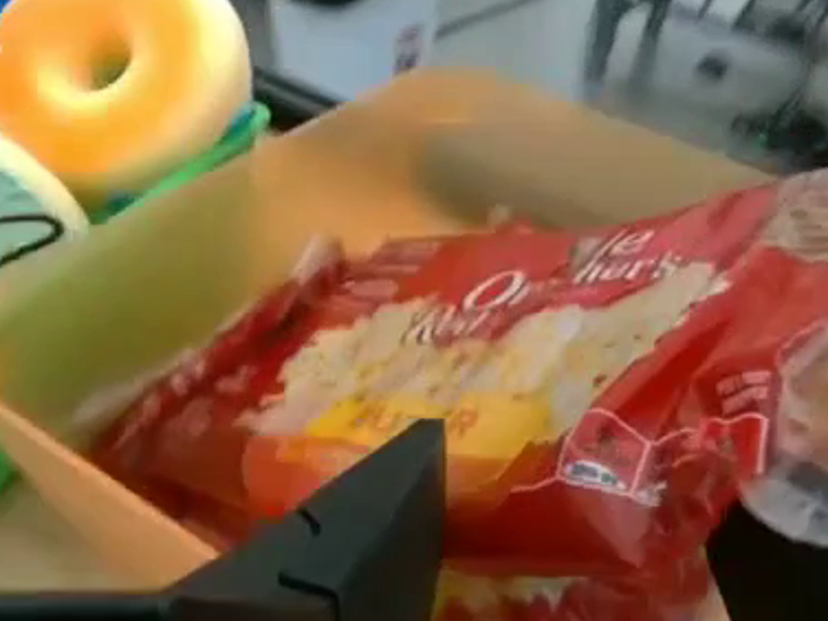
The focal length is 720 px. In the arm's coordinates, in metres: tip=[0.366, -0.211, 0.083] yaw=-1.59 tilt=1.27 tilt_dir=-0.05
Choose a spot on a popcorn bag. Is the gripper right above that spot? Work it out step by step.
Popcorn bag: at (540, 401)
Spot straight below the gripper: (568, 447)
Gap right in the image ~ -0.005 m
Gap up in the image ~ 0.003 m
Image right, in the arm's axes = (cos(yaw), sin(yaw)) = (cos(-1.59), sin(-1.59)) = (-0.019, -1.000)
Image up, in the arm's axes = (-sin(yaw), cos(yaw)) = (1.000, -0.019)
Move = gap right * image right + gap up * image up = -0.005 * (-0.019, -1.000) + 0.003 * (1.000, -0.019) = (0.003, 0.005) m
New position = tip + move = (0.366, -0.211) + (0.003, 0.005) = (0.369, -0.206) m
Length of the move = sqrt(0.003**2 + 0.005**2) = 0.006 m
Lined up (within 0.02 m)? 0.006 < 0.02, so yes
